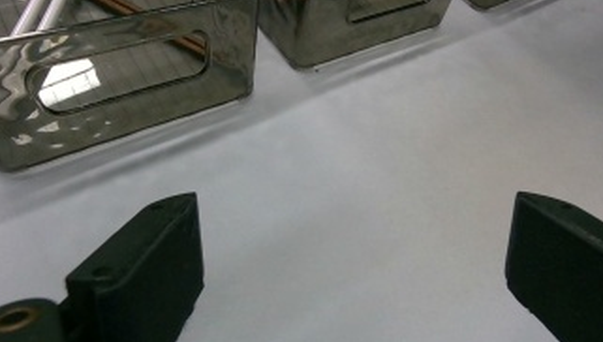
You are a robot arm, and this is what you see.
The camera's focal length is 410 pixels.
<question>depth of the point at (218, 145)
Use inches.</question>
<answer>9.8 inches</answer>
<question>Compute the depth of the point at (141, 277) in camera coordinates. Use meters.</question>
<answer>0.070 meters</answer>
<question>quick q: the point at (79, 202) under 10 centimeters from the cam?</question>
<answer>No</answer>
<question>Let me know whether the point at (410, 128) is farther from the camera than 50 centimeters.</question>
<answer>No</answer>
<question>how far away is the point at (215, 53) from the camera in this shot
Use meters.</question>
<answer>0.229 meters</answer>
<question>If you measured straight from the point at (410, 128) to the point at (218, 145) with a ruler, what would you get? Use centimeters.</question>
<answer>12.8 centimeters</answer>
